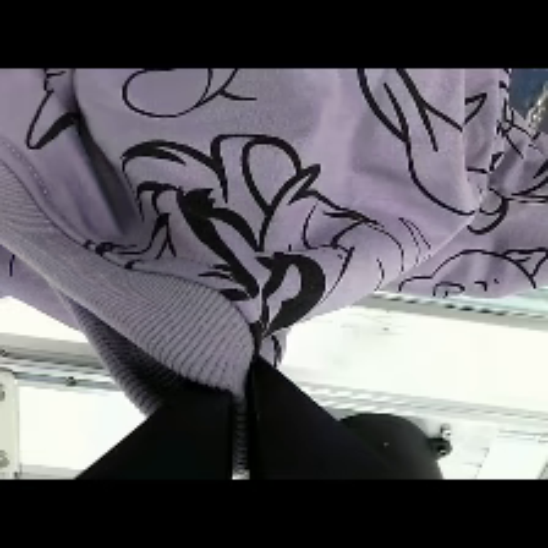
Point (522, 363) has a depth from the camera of 16 inches.
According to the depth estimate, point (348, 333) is 16 inches from the camera.
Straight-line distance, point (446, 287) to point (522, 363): 5 inches.
